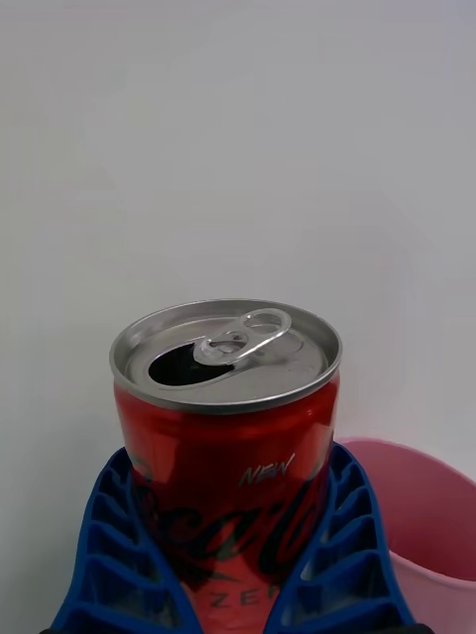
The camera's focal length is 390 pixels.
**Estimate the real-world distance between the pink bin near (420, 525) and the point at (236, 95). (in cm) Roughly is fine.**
41 cm

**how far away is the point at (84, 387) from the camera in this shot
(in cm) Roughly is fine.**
22 cm

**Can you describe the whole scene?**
Two blue, ribbed gripper fingers hold a red soda can with a silver top that has already been opened. Behind it to the right is a pink, open-topped container, partly cut off by the edge of the photo. The rest of the background is a plain, pale grey surface.

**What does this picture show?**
A blue gripper holds an opened red Coca-Cola Zero can in front of a plain pale wall, with a pink round container beside it.

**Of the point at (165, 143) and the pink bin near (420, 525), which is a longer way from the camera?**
the pink bin near (420, 525)

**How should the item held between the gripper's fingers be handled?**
Keep it upright and grip it gently, since the open can may still hold liquid and its thin walls could dent.

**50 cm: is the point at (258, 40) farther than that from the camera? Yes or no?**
no

